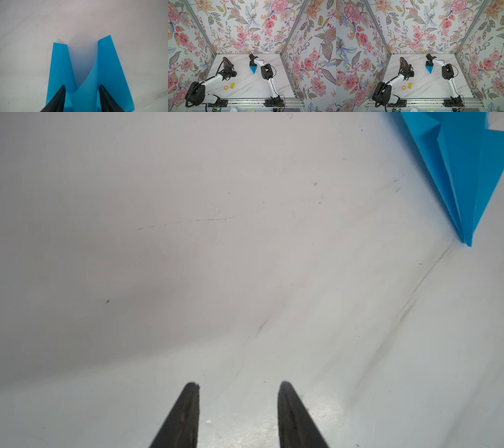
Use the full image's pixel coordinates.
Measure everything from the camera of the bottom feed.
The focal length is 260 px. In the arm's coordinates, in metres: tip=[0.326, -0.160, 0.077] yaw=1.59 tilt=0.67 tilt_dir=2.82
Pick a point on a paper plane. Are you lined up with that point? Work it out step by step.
Paper plane: pixel (448, 146)
Where the gripper would land if lowered vertically: (208, 359)
Gap right in the image ≈ 0.205 m
Gap up in the image ≈ 0.154 m
Image right, in the arm's axes = (cos(yaw), sin(yaw)) = (cos(1.59), sin(1.59)) = (-0.019, 1.000)
Image up, in the arm's axes = (-sin(yaw), cos(yaw)) = (-1.000, -0.019)
Move = gap right × image right + gap up × image up = 0.205 × (-0.019, 1.000) + 0.154 × (-1.000, -0.019) = (-0.158, 0.202) m
Goal = tip + move = (0.326, -0.160) + (-0.158, 0.202) = (0.168, 0.042) m
Distance to move = √((-0.158)² + 0.202²) = 0.256 m
Lined up (within 0.02 m)? 0.256 ≥ 0.02, so no
